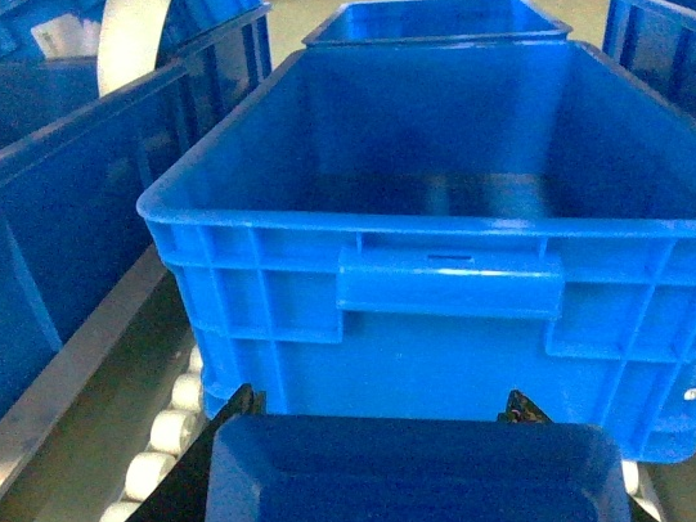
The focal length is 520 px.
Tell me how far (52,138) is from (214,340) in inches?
8.06

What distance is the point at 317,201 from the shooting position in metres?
0.618

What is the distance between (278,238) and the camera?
24.6 cm

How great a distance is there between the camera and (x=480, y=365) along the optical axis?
10.94 inches

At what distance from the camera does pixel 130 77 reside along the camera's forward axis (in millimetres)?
560

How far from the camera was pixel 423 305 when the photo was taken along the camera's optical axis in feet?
0.782

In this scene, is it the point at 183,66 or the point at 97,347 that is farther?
the point at 183,66

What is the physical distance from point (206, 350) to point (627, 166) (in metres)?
0.342

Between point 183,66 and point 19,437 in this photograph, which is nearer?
point 19,437

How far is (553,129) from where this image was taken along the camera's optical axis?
599mm

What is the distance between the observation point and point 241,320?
28.2 cm

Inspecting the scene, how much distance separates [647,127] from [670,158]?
0.144 feet

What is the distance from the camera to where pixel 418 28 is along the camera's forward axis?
0.956 meters

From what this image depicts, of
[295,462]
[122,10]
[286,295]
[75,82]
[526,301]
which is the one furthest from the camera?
[75,82]

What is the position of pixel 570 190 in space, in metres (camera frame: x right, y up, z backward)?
(0.235, 0.074, -0.554)

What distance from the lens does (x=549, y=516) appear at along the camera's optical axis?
5.6 cm

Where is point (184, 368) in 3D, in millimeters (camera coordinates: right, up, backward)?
(-131, -87, -413)

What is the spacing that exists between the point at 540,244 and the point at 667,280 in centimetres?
5.9

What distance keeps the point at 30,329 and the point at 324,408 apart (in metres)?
0.226

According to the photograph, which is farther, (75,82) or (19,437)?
(75,82)

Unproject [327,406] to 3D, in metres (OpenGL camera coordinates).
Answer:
(-0.013, -0.090, -0.315)

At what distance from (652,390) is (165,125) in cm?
51.4

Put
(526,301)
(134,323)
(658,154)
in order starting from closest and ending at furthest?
(526,301), (658,154), (134,323)
